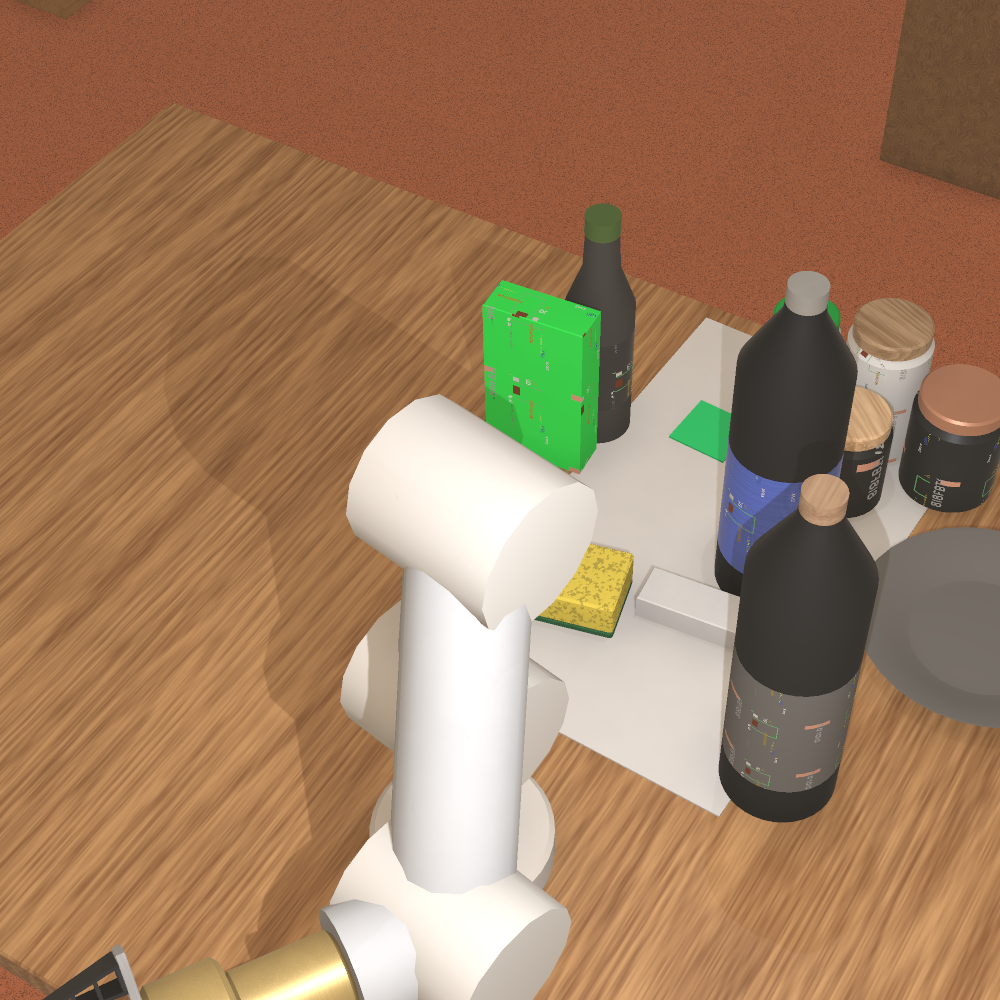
farther from camera (the block at pixel x=689, y=607 vs the bottle at pixel x=797, y=657): the block
the point at x=727, y=113 depth estimate: 3.45 m
the point at x=912, y=296 camera distance: 3.08 m
line length the block at pixel x=689, y=607 to the bottle at pixel x=797, y=657: 0.26 m
viewer distance to the tile at pixel x=705, y=430: 1.60 m
estimated depth of the jar at pixel x=953, y=439: 1.46 m
the point at x=491, y=381 depth value: 1.54 m
spatial distance the jar at pixel x=953, y=439 to the point at x=733, y=127: 2.06 m
